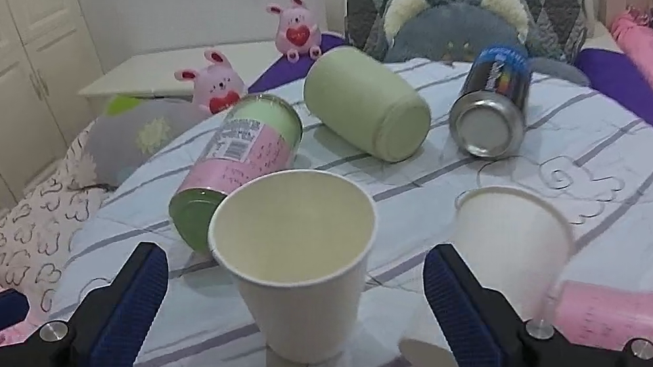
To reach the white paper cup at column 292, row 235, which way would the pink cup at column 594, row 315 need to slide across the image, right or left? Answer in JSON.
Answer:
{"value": "left"}
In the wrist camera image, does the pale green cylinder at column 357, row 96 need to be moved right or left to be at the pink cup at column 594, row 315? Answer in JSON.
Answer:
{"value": "right"}
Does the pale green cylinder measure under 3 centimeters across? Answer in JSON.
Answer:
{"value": false}
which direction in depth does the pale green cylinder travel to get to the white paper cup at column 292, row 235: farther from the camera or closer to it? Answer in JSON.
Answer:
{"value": "closer"}
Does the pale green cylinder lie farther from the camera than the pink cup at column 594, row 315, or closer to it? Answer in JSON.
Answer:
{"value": "farther"}
